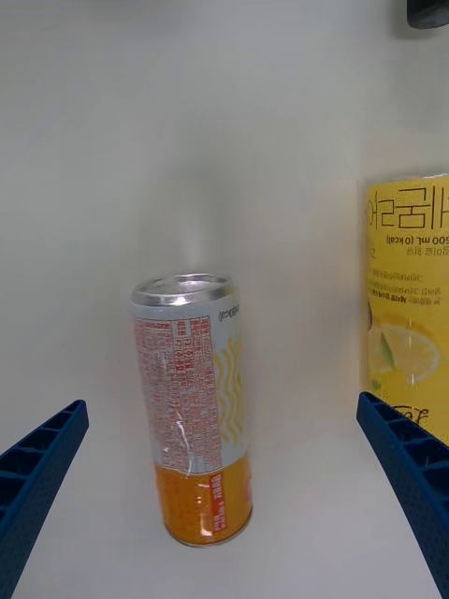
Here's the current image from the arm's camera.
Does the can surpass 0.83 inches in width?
Yes
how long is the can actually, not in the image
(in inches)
5.5 inches
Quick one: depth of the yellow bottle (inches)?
7.4 inches
